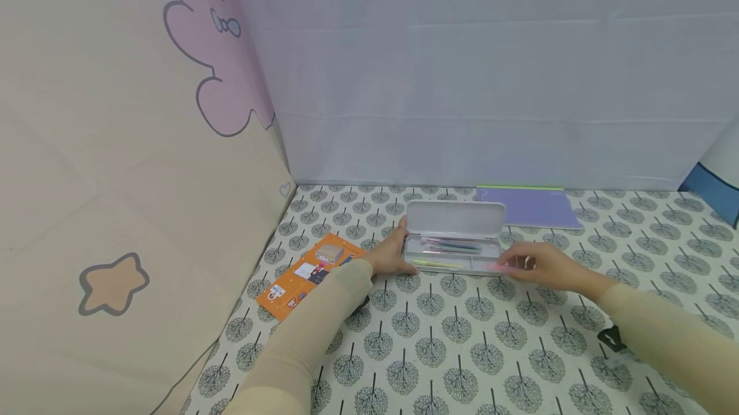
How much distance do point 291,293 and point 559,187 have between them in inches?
27.27

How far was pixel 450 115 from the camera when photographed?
25.33 inches

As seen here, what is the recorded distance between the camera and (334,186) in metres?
0.802

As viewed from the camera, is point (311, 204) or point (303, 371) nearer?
point (303, 371)

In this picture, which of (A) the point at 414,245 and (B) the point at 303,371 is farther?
(A) the point at 414,245

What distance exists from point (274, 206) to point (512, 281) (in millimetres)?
567

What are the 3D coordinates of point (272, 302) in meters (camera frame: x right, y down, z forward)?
(-0.193, 0.207, 0.540)

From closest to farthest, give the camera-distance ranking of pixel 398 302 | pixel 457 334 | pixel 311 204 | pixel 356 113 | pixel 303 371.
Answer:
1. pixel 303 371
2. pixel 457 334
3. pixel 398 302
4. pixel 356 113
5. pixel 311 204

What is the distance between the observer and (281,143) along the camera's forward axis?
74.8 centimetres

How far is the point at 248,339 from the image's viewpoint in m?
0.503

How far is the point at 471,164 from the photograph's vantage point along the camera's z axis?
710 mm

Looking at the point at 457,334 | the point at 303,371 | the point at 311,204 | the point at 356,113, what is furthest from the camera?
the point at 311,204

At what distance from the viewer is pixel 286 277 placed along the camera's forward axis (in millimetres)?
576

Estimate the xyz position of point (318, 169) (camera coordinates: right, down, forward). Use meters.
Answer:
(-0.150, -0.120, 0.781)

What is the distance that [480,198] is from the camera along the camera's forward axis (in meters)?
0.698

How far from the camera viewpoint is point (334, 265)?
0.587 meters

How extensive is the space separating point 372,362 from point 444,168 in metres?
0.521

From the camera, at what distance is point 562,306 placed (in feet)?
1.610

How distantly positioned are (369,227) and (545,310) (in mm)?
392

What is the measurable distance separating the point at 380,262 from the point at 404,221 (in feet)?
0.420

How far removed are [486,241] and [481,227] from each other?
39mm

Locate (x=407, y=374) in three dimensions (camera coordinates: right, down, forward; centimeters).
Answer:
(5.8, 29.5, 43.9)

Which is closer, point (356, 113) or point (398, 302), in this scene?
point (398, 302)
